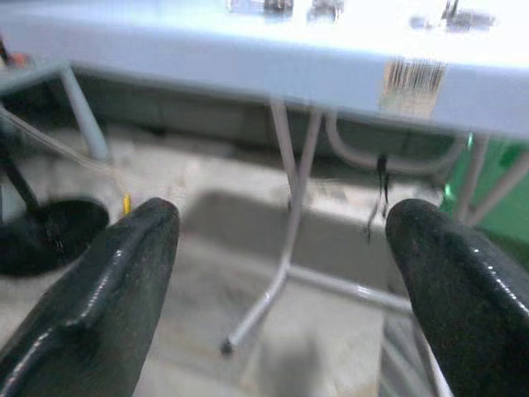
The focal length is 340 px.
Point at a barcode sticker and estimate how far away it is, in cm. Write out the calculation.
Pixel: (412, 82)
Edge pixels: (407, 116), (416, 60)
Span in pixels = sqrt((416 - 407)^2 + (116 - 60)^2) = 57 px
Real span ≈ 3.2 cm
Distance = focal length * real span / span in pixels = 340 * 3.2 / 57 = 19.1 cm
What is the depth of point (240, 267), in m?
1.03
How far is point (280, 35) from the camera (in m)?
0.22
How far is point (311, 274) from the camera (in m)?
0.86
